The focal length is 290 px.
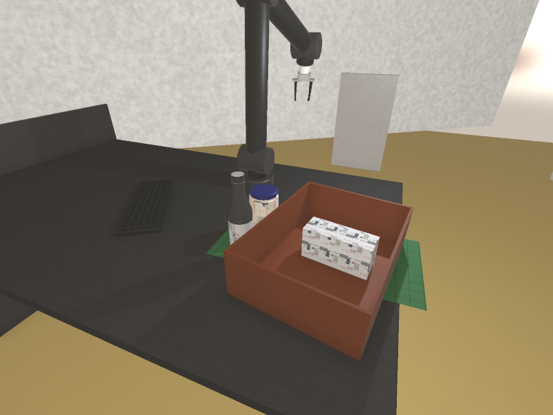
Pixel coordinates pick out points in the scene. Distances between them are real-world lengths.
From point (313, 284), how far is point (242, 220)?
22.0cm

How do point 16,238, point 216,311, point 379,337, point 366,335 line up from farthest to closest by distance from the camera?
1. point 16,238
2. point 216,311
3. point 379,337
4. point 366,335

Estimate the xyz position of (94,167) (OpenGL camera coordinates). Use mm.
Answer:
(-815, 181, -1280)

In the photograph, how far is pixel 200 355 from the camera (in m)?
0.512

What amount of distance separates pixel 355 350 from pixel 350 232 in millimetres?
275

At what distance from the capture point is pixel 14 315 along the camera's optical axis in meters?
1.335

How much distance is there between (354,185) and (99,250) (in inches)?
35.14

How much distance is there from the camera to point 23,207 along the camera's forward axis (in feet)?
3.167

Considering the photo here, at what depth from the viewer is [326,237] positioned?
2.236ft

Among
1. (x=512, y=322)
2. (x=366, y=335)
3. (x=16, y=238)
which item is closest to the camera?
(x=366, y=335)

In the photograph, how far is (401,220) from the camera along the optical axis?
767 mm

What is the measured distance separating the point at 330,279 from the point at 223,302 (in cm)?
25.2

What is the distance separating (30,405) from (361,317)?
1.328 m

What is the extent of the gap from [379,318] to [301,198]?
38.5 centimetres

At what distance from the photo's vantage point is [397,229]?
0.786 meters

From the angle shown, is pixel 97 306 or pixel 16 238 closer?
pixel 97 306

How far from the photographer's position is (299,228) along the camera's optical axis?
0.862m

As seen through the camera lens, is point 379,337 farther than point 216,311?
No

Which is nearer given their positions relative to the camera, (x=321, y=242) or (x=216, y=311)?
(x=216, y=311)

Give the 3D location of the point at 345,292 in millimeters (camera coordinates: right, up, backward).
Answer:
(154, -191, -640)

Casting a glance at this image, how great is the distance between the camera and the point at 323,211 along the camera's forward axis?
2.913ft

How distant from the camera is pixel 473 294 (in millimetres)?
1544

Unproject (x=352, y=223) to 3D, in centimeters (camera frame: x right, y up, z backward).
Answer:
(22.8, -4.8, -85.2)
